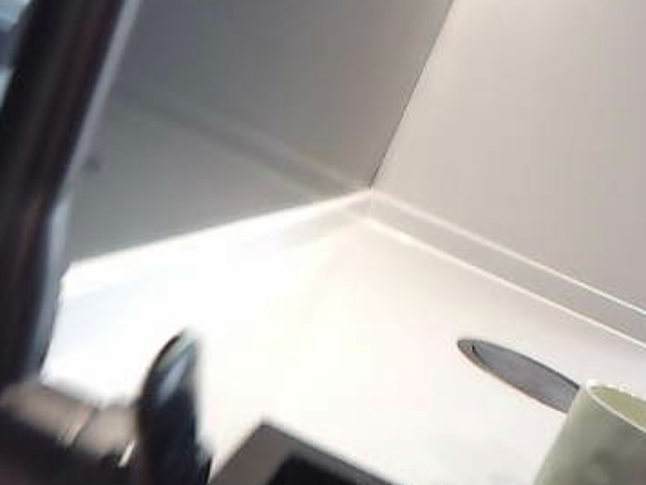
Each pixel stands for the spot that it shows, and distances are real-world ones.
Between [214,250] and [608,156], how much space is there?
2.820ft

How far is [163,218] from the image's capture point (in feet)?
1.879

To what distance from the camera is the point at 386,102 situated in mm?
1164

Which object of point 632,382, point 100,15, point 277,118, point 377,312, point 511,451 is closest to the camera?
point 100,15

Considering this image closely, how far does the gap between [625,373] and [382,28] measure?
21.09 inches

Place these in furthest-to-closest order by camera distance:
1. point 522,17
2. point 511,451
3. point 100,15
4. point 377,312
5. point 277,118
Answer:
point 522,17 > point 377,312 > point 277,118 > point 511,451 > point 100,15

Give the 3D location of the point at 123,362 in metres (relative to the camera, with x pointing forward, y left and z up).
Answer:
(0.480, 0.116, -0.070)

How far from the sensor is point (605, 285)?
4.314 ft

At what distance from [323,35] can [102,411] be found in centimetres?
58.6

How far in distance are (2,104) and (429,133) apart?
3.819 ft

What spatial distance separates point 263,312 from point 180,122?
0.681 feet

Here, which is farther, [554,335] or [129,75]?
[554,335]

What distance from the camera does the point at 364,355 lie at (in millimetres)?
682

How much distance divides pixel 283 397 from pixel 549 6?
95.8 centimetres

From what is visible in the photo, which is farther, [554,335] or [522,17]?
[522,17]

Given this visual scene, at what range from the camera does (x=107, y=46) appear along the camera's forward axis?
20.5cm

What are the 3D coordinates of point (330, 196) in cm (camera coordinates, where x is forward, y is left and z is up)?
(107.1, -0.9, 6.0)

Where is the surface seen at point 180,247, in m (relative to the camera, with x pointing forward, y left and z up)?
(0.581, 0.101, -0.003)

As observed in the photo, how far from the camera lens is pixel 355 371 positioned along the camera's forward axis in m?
0.629

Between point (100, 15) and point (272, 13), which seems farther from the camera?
point (272, 13)

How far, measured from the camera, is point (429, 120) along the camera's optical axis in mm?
1329

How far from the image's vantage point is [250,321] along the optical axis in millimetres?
645

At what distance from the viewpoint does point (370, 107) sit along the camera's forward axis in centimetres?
107.1
